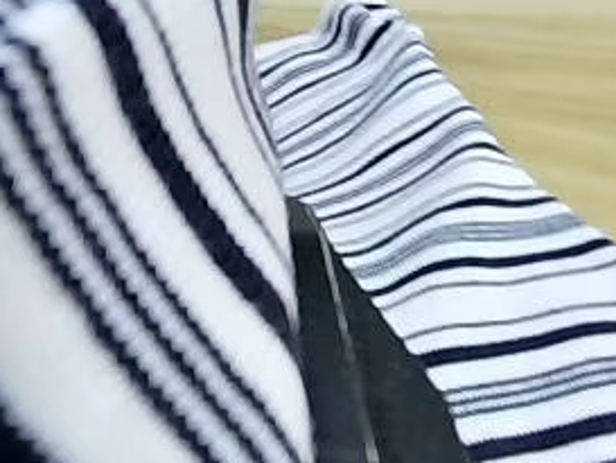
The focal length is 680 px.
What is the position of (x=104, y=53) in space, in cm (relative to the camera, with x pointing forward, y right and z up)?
(5.7, -1.8, 1.5)

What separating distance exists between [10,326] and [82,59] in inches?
0.90

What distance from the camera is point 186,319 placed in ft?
0.20

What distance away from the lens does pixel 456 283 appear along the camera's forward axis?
0.492 feet

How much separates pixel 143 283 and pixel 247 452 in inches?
0.66

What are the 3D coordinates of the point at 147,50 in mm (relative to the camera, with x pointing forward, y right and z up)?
(62, -15, 17)

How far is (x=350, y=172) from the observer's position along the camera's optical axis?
189 millimetres

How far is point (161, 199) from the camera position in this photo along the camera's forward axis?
6.1 centimetres

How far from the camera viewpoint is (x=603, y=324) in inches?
5.56

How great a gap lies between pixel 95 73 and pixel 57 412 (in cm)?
2.7

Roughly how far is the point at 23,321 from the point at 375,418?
3.5 centimetres

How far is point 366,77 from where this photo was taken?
221 mm

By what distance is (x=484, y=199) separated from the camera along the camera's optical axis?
16.9 cm

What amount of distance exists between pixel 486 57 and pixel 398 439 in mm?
206

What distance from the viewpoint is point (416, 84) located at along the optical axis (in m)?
0.21

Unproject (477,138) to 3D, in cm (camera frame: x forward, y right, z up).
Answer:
(18.4, 4.4, 2.4)

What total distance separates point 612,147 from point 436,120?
0.152 ft

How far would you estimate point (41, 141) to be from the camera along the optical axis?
0.163 ft
